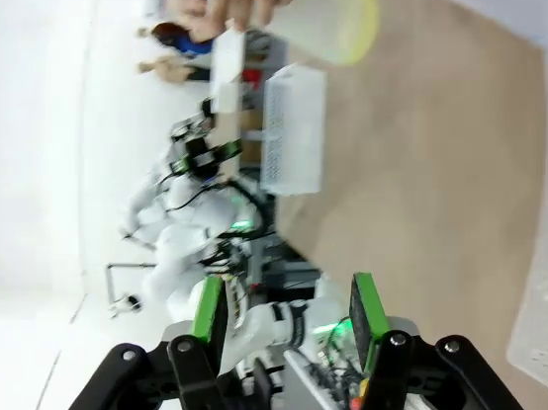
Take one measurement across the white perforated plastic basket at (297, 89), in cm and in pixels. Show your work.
Physical span ≈ 27.7 cm
Edge pixels: (290, 194), (296, 64)
Span in the image = √((296 − 290)² + (194 − 64)²) = 130 px
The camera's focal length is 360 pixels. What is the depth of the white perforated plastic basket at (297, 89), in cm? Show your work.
Distance from the camera = focal length × physical span / span in the image = 360 × 27.7 / 130 = 76.7 cm
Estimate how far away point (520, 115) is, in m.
0.302
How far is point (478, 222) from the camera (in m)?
0.360
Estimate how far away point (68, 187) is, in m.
4.191
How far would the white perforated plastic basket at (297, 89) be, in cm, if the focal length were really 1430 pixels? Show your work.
Distance from the camera = focal length × physical span / span in the image = 1430 × 27.7 / 130 = 304.7 cm
